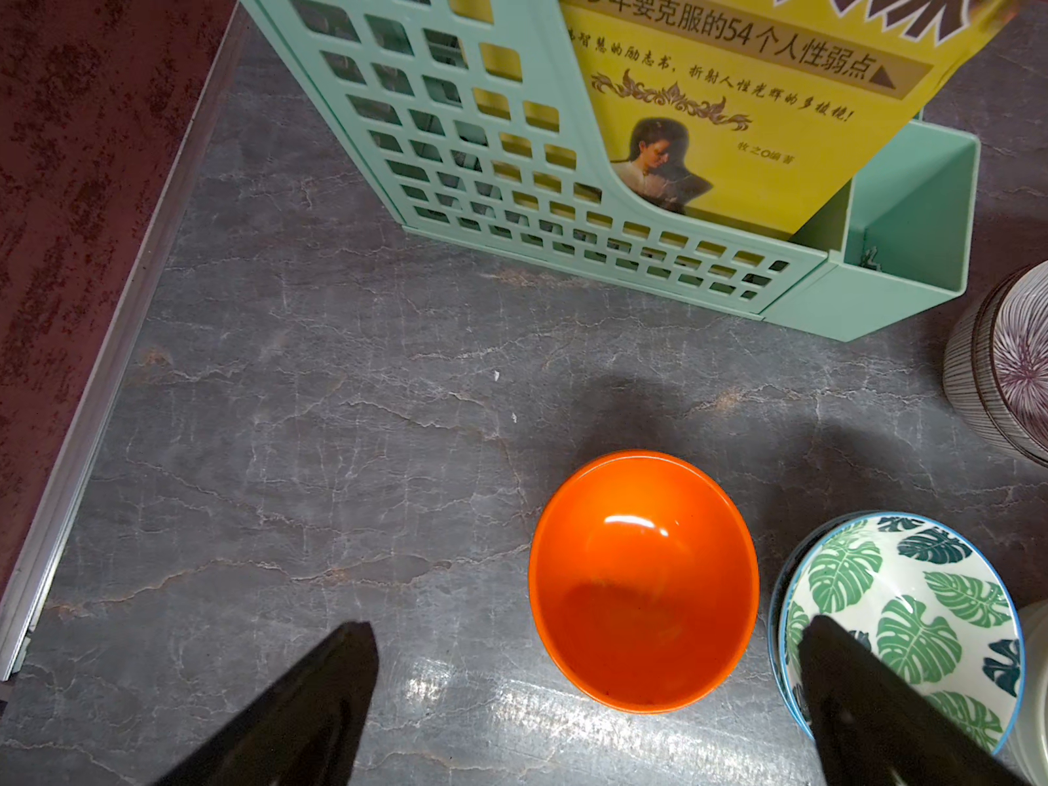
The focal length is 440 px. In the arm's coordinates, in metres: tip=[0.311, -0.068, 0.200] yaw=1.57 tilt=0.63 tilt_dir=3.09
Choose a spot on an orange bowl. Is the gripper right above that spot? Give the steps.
Orange bowl: pixel (641, 579)
Where the gripper would land: (575, 536)
Error right in the image ≈ 0.038 m
Error up in the image ≈ -0.026 m
Image right, in the arm's axes = (cos(yaw), sin(yaw)) = (cos(1.57), sin(1.57)) = (0.001, 1.000)
Image up, in the arm's axes = (-sin(yaw), cos(yaw)) = (-1.000, 0.001)
Move = error right × image right + error up × image up = 0.038 × (0.001, 1.000) + (-0.026) × (-1.000, 0.001) = (0.026, 0.038) m
New position = tip + move = (0.311, -0.068) + (0.026, 0.038) = (0.337, -0.030) m
Distance to move = √(0.026² + 0.038²) = 0.046 m
Lined up (within 0.02 m)? 0.046 ≥ 0.02, so no
